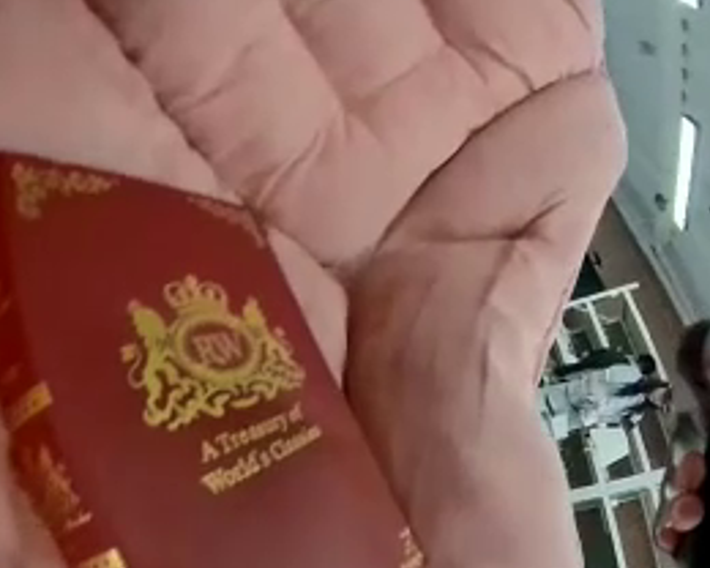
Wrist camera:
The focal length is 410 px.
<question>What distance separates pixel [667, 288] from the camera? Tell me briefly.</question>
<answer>The depth of pixel [667, 288] is 395.5 cm.</answer>
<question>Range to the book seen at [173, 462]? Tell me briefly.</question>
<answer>In this image, the depth of the book seen at [173, 462] is roughly 13.5 cm.</answer>
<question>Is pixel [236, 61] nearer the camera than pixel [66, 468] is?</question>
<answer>No.</answer>
